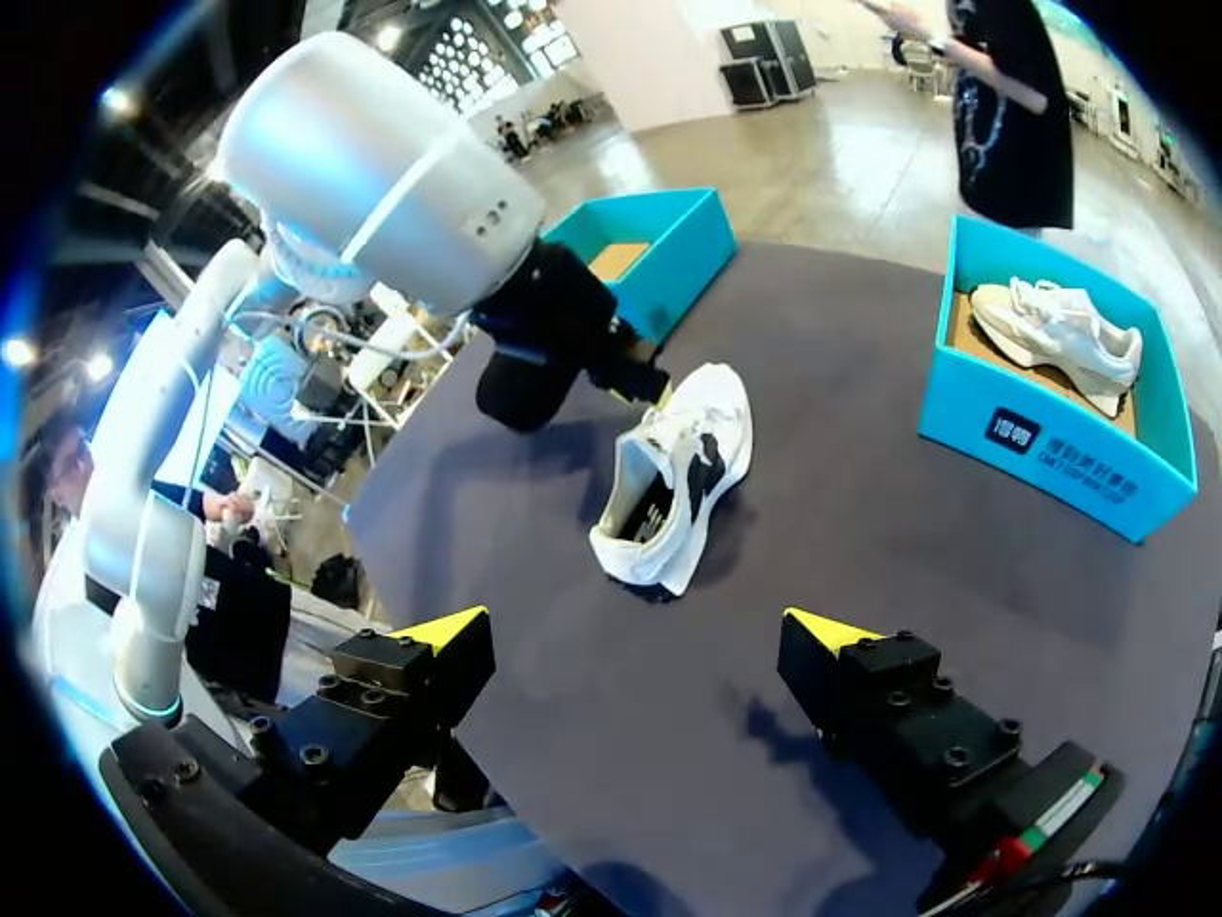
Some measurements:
**Question:** distance from camera to the shoe at (684, 453)?
**Answer:** ~39.4 centimetres

**Question:** Width of the shoe at (684, 453) please.
**Answer:** ~12.4 centimetres

